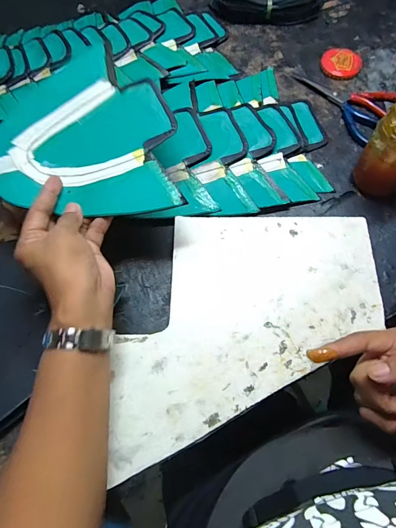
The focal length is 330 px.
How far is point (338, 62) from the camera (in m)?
0.496
